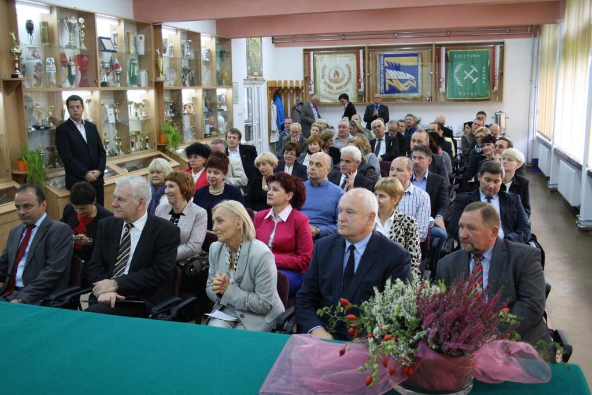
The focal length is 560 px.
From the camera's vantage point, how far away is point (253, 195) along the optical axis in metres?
6.11

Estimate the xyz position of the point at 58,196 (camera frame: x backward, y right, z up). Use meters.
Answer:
(-7.09, -2.98, 0.01)

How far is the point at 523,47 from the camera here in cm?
1575

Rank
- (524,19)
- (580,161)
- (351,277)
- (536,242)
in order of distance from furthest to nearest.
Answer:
(524,19)
(580,161)
(536,242)
(351,277)

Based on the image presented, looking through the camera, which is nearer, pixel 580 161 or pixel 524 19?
pixel 580 161

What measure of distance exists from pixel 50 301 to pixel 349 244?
198 centimetres

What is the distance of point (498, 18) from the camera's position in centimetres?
1259

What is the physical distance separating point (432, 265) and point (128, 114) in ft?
19.9

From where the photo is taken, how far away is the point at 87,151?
24.5 feet

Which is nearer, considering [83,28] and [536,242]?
[536,242]

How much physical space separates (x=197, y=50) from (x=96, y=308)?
334 inches

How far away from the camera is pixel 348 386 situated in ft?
6.12

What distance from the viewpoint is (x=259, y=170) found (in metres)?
6.54

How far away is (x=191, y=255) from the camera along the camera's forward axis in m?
4.45

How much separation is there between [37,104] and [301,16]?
7191 millimetres

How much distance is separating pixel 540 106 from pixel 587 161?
284 inches

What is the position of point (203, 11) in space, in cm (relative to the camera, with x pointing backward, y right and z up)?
(-945, -154, 311)

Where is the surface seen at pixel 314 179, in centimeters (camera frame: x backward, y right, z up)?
(-534, 18, 17)

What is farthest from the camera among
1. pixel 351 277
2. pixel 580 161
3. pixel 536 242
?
pixel 580 161

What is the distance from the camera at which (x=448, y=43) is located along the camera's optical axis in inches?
625

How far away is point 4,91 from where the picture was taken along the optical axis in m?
6.71

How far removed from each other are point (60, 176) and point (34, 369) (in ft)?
19.5

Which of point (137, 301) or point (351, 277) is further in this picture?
point (137, 301)
